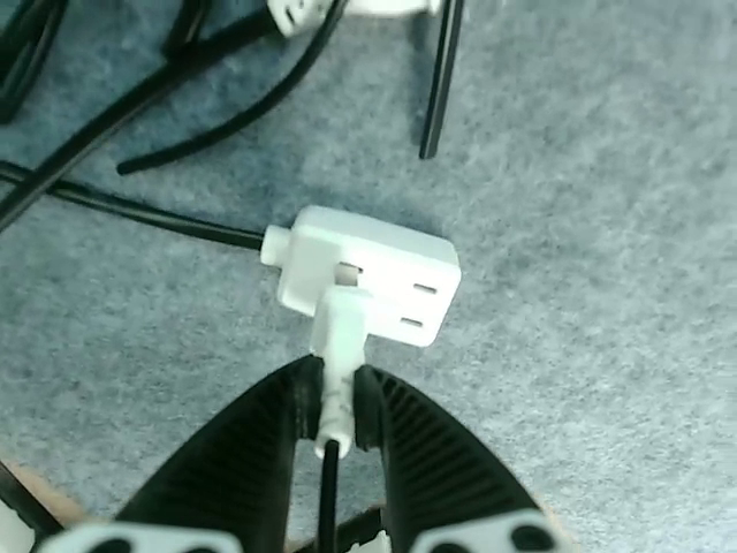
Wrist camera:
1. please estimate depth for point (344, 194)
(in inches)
Depth: 5 in.
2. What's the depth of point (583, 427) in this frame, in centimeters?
Somewhere near 18 cm.
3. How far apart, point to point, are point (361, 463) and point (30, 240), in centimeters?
About 12 cm, straight-line.
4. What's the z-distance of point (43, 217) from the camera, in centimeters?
Around 11 cm.
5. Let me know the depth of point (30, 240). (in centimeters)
Estimated at 12 cm.
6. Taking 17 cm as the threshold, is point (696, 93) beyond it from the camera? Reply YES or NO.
NO.
